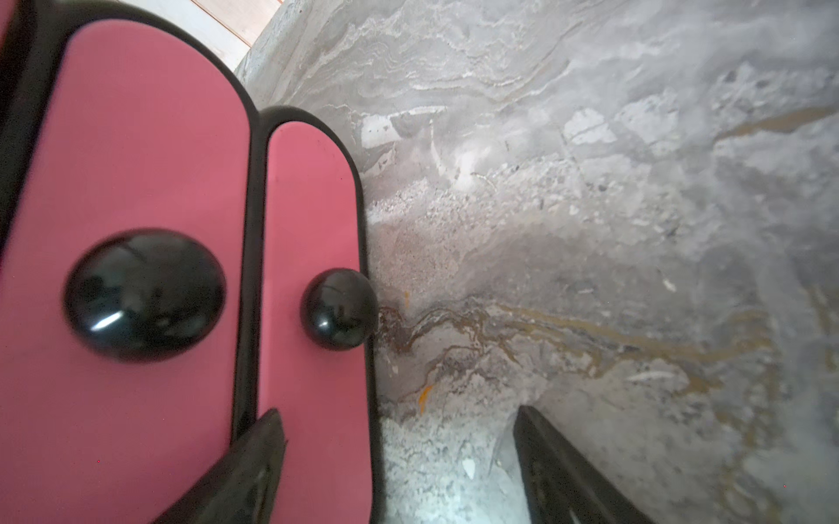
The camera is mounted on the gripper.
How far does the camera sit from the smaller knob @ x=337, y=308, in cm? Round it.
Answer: around 11 centimeters
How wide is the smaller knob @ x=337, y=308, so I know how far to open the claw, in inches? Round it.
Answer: around 1 inch
